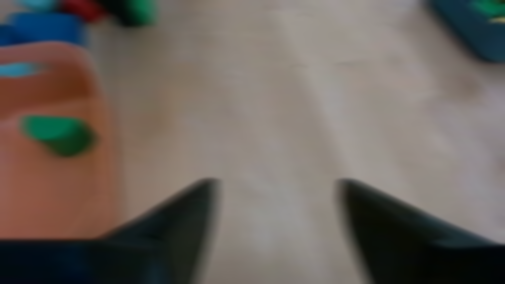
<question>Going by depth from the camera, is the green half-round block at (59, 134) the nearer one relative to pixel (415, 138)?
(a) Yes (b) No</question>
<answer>(a) Yes</answer>
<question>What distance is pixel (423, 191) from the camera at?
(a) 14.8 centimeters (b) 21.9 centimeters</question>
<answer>(b) 21.9 centimeters</answer>
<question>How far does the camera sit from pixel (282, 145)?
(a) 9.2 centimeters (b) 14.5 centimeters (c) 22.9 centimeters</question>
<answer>(c) 22.9 centimeters</answer>
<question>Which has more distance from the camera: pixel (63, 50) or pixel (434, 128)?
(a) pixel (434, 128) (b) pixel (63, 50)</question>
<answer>(a) pixel (434, 128)</answer>
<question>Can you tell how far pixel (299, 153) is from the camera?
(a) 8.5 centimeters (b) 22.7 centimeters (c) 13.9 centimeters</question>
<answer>(b) 22.7 centimeters</answer>
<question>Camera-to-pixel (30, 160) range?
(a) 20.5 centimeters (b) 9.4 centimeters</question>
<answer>(a) 20.5 centimeters</answer>
